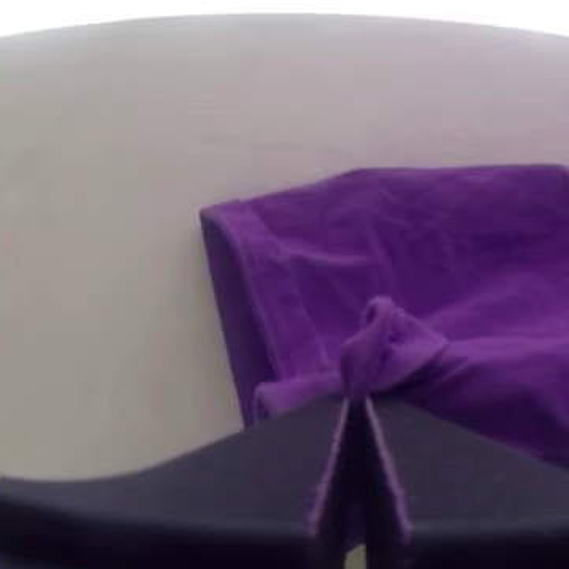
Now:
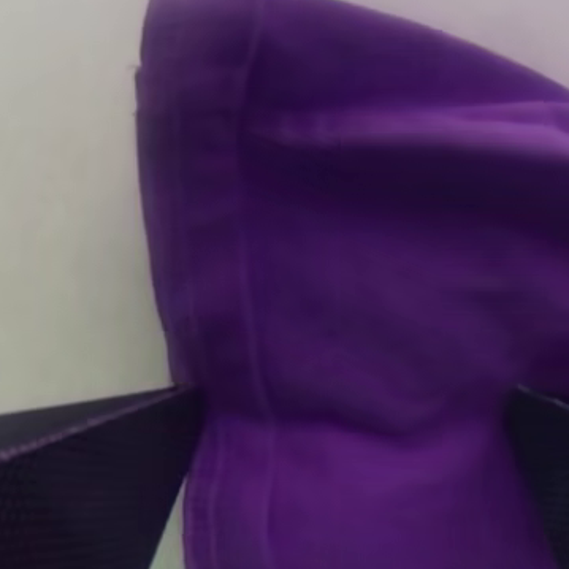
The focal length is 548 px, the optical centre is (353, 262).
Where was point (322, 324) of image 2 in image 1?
[284, 233]
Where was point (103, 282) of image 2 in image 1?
[172, 235]
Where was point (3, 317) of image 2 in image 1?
[112, 252]
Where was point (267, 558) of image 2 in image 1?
[258, 330]
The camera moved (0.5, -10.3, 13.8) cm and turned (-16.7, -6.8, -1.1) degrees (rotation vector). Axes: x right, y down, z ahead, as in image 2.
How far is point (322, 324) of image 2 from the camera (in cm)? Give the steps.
In image 1: (284, 233)
Lens distortion: small
Corrected for the turn = (284, 233) rotated by (16.7, 6.8, 1.1) degrees = (350, 65)
Parallax in y = 65 - 324 = -259 px
Pixels from centre = 65 - 262 = -197 px
Depth = (focal length * move down - pixels from centre * move ahead) / parallax = (548 * (-10.3) - (-197) * 13.8) / (-259) = (-5644.4 - (-2718.6)) / (-259) = -2925.8 / (-259) = 11.3 cm
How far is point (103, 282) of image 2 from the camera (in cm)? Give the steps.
In image 1: (172, 235)
Lens distortion: too large to triangulate
Depth ≈ 13.5 cm
